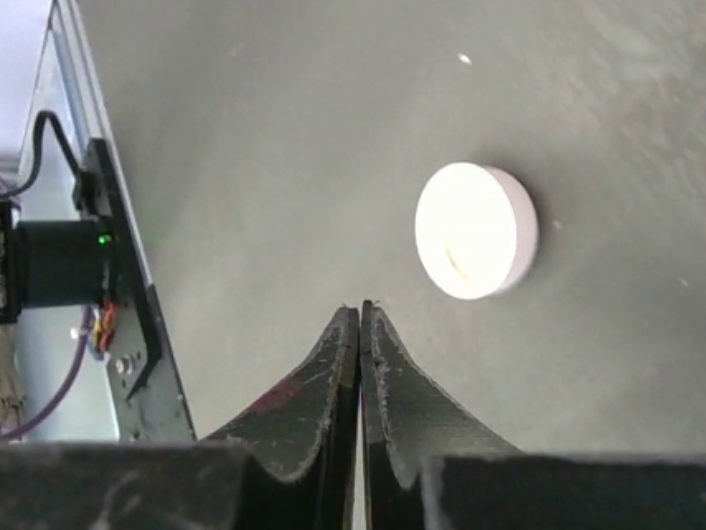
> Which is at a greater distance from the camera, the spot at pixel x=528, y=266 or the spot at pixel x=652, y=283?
the spot at pixel x=528, y=266
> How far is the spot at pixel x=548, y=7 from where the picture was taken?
roughly 17.5cm
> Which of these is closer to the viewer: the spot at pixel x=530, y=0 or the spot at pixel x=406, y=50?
the spot at pixel x=530, y=0
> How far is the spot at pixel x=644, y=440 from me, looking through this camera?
roughly 16.1cm
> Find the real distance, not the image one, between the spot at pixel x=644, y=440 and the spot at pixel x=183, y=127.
roughly 31.3cm
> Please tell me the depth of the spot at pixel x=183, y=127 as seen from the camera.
roughly 38.8cm
